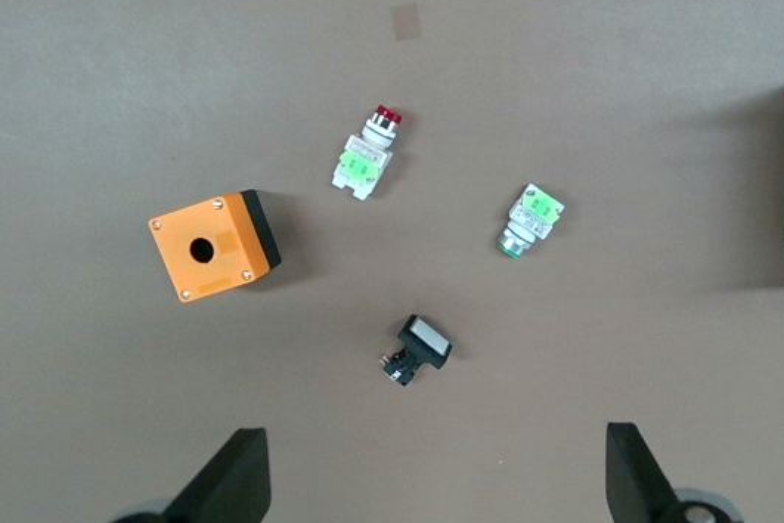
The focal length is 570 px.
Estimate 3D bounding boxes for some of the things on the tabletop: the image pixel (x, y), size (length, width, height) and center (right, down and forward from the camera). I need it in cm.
orange control box: [222, 243]; [8.0, 7.6, 6.4]; [-15.0, -1.9, 54.2] cm

